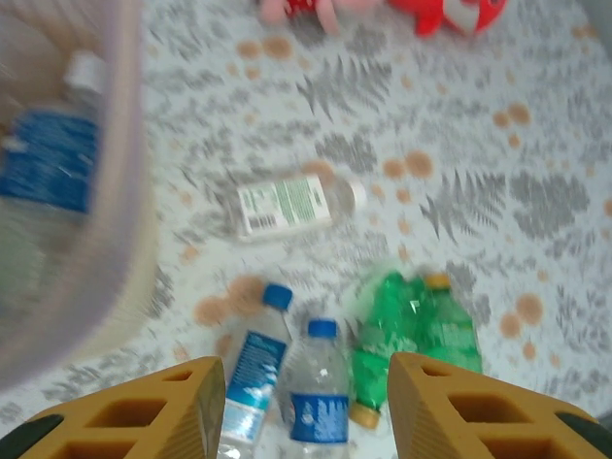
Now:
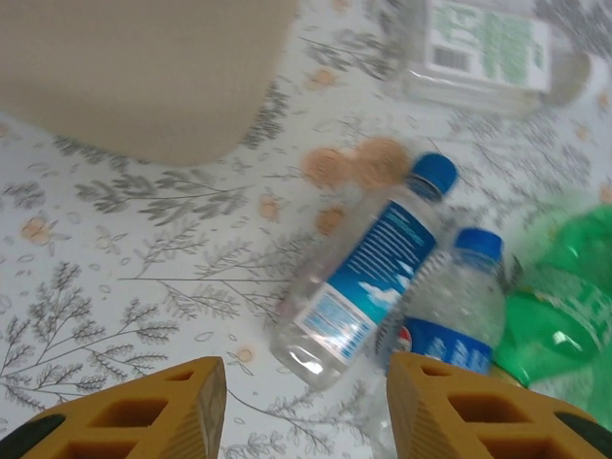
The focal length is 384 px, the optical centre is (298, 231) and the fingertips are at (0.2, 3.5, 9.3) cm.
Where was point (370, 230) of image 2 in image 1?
[241, 353]
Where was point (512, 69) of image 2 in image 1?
[303, 212]
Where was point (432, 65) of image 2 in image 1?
[251, 230]
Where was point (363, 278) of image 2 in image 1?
[245, 385]
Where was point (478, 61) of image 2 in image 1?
[280, 215]
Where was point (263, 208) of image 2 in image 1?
[177, 355]
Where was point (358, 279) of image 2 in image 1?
[242, 387]
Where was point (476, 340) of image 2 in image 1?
[329, 395]
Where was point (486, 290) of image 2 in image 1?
[327, 360]
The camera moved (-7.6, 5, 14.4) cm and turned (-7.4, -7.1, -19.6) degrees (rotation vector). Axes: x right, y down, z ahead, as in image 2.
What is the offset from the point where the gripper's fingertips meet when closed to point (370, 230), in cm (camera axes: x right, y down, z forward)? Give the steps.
In image 1: (241, 353)
Lens distortion: small
Corrected for the turn = (241, 353) rotated by (7.4, 7.1, 19.6) degrees = (261, 283)
Disparity in x = 261 - 370 = -109 px
Pixels from centre = 261 - 298 = -37 px
Depth = (focal length * move right - pixels from centre * move ahead) / disparity = (384 * (-7.6) - (-37) * 14.4) / (-109) = (-2918.4 - (-532.8)) / (-109) = -2385.6 / (-109) = 21.9 cm
Right of the camera = (x - centre x) * depth / focal length = (370 - 298) * 21.9 / 384 = 4.1 cm
Down from the camera = (y - centre y) * depth / focal length = (230 - 231) * 21.9 / 384 = -0.1 cm
From the fingertips = (right, down, depth) - fingertips = (4.1, -0.1, 21.9) - (0.2, 3.5, 9.3) = (3.9, -3.6, 12.6) cm
Between the fingers? no
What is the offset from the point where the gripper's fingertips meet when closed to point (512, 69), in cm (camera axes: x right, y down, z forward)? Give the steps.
In image 1: (303, 212)
Lens distortion: small
Corrected for the turn = (303, 212) rotated by (7.4, 7.1, 19.6) degrees = (365, 173)
Disparity in x = 365 - 512 = -147 px
Pixels from centre = 365 - 298 = 67 px
Depth = (focal length * move right - pixels from centre * move ahead) / disparity = (384 * (-7.6) - 67 * 14.4) / (-147) = (-2918.4 - 964.8) / (-147) = -3883.2 / (-147) = 26.4 cm
Right of the camera: about 14.9 cm
Down from the camera: about -11.3 cm
From the fingertips = (right, down, depth) - fingertips = (14.9, -11.3, 26.4) - (0.2, 3.5, 9.3) = (14.7, -14.8, 17.1) cm
Between the fingers? no
